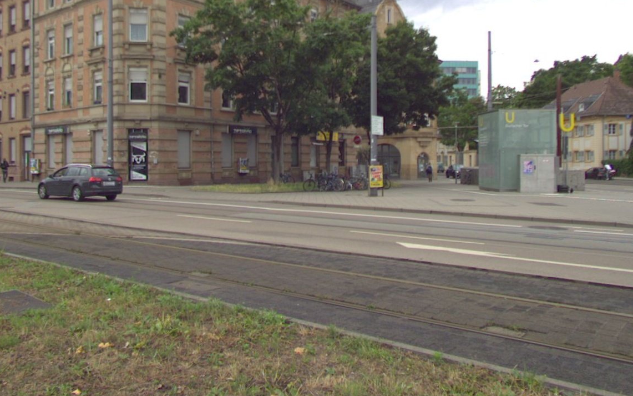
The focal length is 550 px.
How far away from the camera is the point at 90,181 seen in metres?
20.6

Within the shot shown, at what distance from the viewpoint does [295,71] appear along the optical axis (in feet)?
92.9

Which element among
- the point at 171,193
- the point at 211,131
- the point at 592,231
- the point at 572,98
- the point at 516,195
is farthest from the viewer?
the point at 572,98

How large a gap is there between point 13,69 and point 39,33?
429cm

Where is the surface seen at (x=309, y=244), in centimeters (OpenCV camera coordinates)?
(-16, 82, 1034)

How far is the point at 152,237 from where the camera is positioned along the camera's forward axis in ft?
35.9

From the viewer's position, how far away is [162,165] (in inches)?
1298

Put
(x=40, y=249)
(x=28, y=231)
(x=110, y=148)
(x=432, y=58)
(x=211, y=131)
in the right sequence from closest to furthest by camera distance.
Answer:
(x=40, y=249)
(x=28, y=231)
(x=110, y=148)
(x=211, y=131)
(x=432, y=58)

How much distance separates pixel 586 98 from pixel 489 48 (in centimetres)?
3459

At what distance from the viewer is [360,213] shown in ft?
59.9

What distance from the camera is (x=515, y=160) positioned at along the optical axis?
96.0 feet

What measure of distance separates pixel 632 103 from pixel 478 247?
7354 cm

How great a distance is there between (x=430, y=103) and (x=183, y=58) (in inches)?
731

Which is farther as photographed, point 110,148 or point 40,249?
point 110,148

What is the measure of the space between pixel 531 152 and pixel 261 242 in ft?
73.4

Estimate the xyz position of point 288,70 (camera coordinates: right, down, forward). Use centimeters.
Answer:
(-142, -634, 2786)

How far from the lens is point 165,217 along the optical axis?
15.9 metres

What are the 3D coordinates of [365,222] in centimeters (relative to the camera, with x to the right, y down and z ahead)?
(128, 62, 1509)

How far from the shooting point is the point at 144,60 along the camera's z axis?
105ft

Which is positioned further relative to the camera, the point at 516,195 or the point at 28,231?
the point at 516,195

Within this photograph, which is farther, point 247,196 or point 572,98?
point 572,98

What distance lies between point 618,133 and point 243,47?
60.8 meters

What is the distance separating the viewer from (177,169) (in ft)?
112
